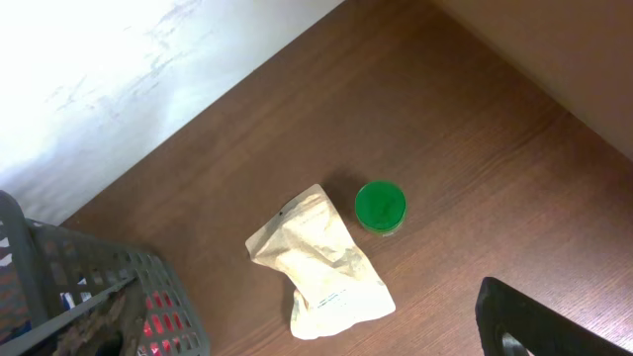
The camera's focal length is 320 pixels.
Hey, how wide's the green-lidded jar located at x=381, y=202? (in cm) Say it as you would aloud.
Six centimetres.

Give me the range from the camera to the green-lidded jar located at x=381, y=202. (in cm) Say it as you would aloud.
Forty-two centimetres.

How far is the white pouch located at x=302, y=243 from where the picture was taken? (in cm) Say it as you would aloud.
Forty-seven centimetres.

